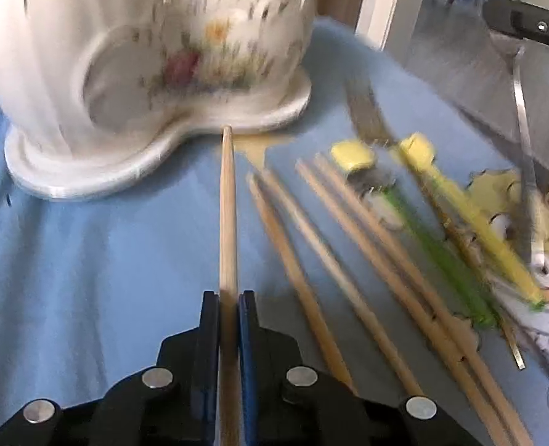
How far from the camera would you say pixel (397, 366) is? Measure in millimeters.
151 millimeters.

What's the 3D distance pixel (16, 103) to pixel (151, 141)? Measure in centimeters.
7.3 centimeters.

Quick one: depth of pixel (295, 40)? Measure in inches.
7.2 inches.

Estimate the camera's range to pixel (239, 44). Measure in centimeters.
16.8 centimeters.

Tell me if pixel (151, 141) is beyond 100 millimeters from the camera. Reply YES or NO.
YES.

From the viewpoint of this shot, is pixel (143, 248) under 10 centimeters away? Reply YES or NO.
NO.

